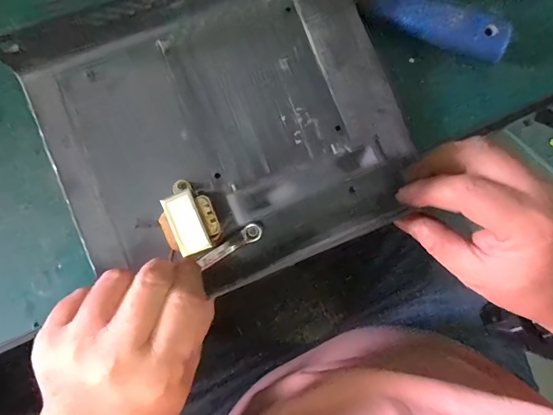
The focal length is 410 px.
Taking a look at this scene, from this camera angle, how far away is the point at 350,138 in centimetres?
27.7

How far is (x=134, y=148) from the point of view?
0.879 feet

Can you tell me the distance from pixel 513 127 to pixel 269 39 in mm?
1163

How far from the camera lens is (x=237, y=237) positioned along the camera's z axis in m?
0.264

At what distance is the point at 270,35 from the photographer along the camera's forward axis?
278mm

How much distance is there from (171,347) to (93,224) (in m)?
0.104

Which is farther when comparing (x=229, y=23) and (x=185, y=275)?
(x=229, y=23)

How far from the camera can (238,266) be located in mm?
265

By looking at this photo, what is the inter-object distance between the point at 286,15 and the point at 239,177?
0.117m

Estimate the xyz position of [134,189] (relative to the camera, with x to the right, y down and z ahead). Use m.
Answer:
(-0.091, -0.012, 0.266)

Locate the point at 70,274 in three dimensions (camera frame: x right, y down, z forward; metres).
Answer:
(-0.140, 0.045, 0.290)

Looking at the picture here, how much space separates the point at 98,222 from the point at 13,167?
0.319 feet

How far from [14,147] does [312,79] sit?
0.729 feet

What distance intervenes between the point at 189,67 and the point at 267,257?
0.137 metres

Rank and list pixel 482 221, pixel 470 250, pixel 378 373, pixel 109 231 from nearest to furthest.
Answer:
1. pixel 482 221
2. pixel 470 250
3. pixel 109 231
4. pixel 378 373

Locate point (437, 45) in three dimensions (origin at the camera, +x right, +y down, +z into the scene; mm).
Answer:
(118, -119, 292)

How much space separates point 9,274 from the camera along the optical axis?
0.956 ft

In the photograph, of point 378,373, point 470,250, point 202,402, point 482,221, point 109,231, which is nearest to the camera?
point 482,221

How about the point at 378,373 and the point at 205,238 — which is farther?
the point at 378,373

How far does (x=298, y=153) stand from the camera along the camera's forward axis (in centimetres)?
27.6

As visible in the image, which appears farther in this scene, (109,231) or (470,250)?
(109,231)

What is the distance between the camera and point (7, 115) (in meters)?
0.311

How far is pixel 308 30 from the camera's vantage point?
279 mm
